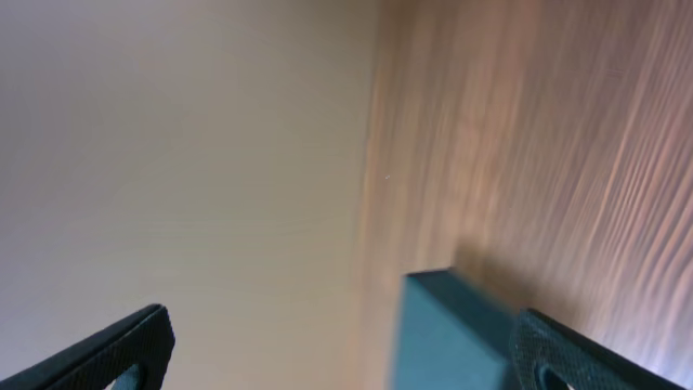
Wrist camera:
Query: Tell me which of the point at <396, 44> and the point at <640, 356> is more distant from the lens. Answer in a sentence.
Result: That would be the point at <396, 44>.
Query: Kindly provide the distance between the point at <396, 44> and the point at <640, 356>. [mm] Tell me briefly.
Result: Roughly 578 millimeters in a straight line.
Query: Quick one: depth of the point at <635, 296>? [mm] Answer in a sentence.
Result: The point at <635, 296> sits about 304 millimeters away.
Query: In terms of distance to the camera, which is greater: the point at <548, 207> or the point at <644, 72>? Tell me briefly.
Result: The point at <548, 207>, by depth.
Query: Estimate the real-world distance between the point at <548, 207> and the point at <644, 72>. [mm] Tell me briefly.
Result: 149 millimeters
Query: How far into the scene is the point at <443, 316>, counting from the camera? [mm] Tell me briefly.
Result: Around 427 millimeters.
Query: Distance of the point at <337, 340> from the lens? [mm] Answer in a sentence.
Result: That's 903 millimeters.
